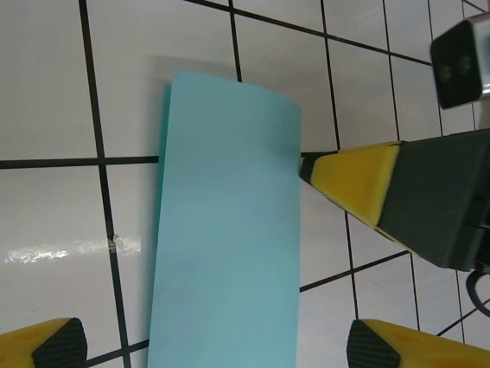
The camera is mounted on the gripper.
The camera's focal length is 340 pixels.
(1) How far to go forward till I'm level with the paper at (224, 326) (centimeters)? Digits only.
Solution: 8.7
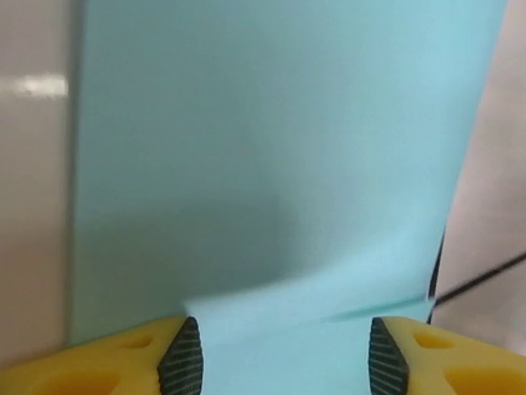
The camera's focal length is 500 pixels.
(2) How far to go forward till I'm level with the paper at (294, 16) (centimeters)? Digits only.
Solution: 2.6
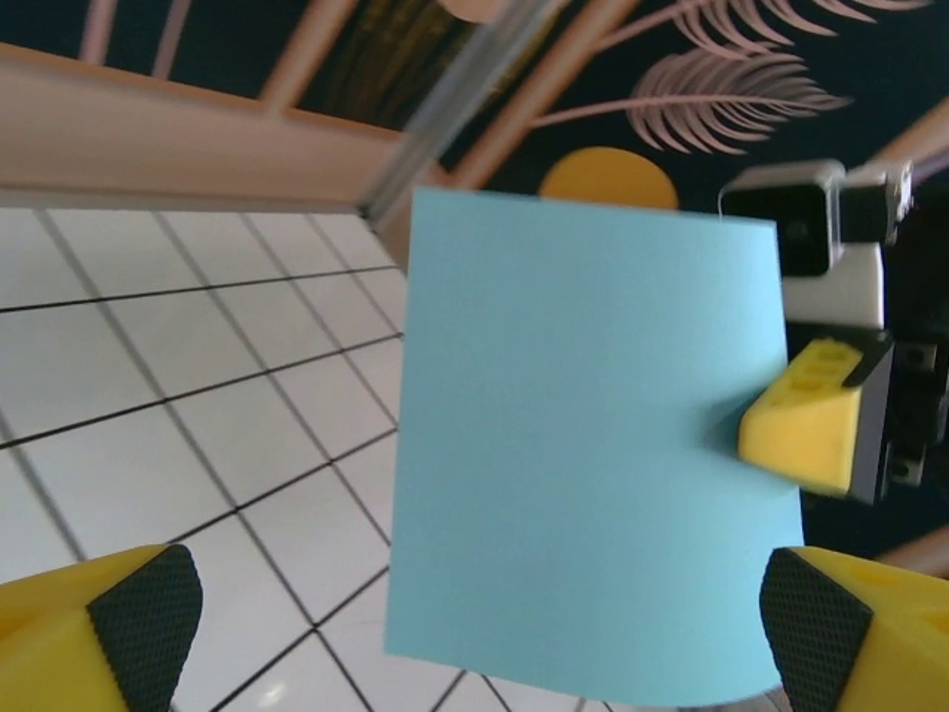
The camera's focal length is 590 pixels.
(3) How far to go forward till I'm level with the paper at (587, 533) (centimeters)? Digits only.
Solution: 8.7
